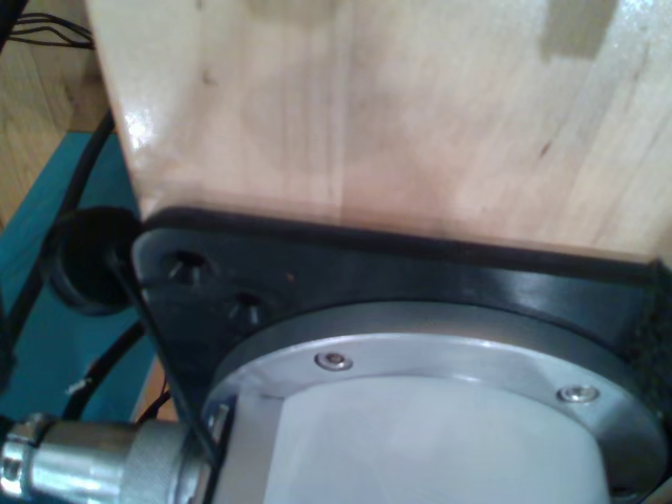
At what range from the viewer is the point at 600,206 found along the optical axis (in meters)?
0.114

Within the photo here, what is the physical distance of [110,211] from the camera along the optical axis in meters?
0.145

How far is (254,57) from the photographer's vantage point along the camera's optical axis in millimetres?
101

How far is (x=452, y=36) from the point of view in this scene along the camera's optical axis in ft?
0.309

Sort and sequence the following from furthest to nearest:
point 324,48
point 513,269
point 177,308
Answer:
point 177,308
point 513,269
point 324,48

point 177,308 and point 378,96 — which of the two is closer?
point 378,96

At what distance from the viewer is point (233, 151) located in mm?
115

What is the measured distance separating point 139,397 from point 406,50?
747 millimetres

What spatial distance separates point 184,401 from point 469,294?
0.062 m

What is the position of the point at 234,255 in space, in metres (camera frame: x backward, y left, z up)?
(-0.129, 0.020, 0.000)

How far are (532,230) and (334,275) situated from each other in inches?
1.55

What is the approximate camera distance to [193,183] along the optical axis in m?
0.123

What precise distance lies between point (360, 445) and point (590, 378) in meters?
0.048

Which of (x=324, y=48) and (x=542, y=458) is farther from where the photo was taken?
(x=542, y=458)

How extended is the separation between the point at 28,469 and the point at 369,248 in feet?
0.306

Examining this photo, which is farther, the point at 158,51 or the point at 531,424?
the point at 531,424

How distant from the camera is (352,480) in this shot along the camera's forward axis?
12.8cm

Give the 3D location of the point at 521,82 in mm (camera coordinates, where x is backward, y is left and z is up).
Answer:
(-98, -29, 26)

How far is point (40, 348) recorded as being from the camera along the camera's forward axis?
814 millimetres

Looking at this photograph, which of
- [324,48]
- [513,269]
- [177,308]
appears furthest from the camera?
[177,308]

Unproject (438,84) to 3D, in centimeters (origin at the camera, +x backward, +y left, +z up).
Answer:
(-10.0, -1.6, 2.7)

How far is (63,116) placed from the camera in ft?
3.348
